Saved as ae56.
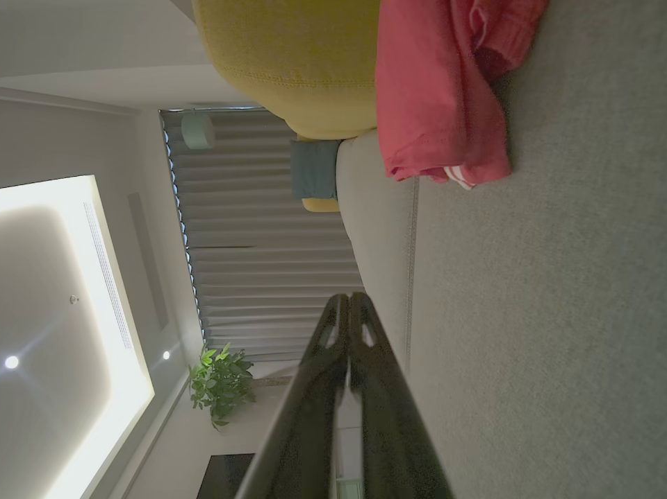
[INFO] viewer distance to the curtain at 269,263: 4.08 m
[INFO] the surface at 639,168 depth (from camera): 0.12 m
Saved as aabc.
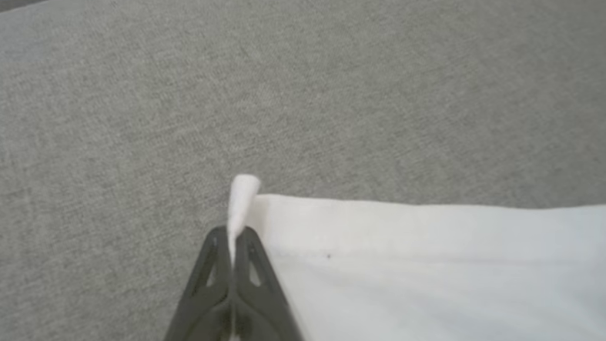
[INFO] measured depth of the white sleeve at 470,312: 0.11 m
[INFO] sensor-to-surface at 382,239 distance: 0.11 m
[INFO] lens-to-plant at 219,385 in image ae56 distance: 3.47 m
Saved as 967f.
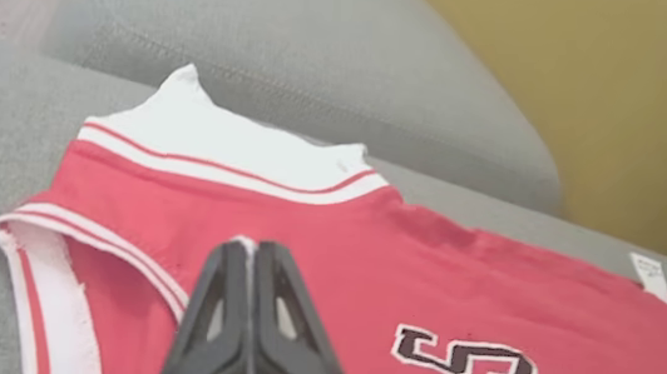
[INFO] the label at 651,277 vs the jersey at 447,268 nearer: the jersey
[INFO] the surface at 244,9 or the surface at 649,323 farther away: the surface at 244,9
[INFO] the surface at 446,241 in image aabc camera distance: 0.12 m
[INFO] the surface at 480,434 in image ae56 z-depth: 0.23 m
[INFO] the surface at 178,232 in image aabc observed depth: 0.10 m
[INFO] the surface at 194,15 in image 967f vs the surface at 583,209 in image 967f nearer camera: the surface at 194,15 in image 967f
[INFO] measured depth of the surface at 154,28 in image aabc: 0.14 m
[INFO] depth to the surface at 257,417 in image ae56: 3.52 m
